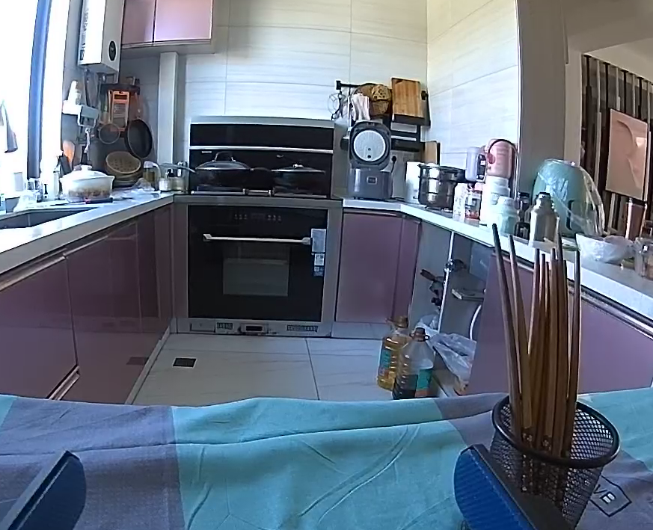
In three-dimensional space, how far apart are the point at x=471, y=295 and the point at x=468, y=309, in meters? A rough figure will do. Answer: Approximately 0.08 m.
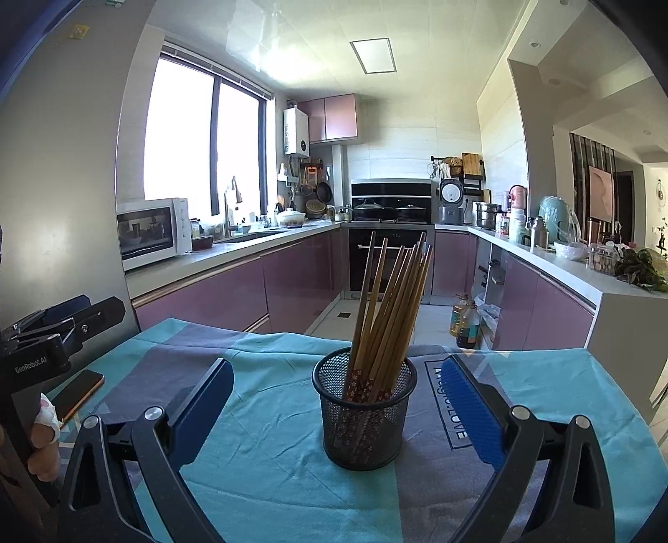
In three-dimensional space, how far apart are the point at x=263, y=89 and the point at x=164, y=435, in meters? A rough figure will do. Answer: Approximately 2.75 m.
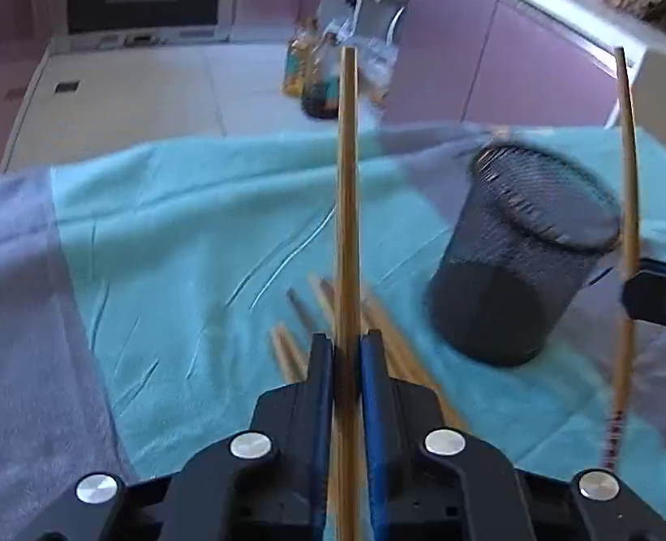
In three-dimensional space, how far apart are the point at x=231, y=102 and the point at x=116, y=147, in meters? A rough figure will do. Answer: Approximately 0.53 m.
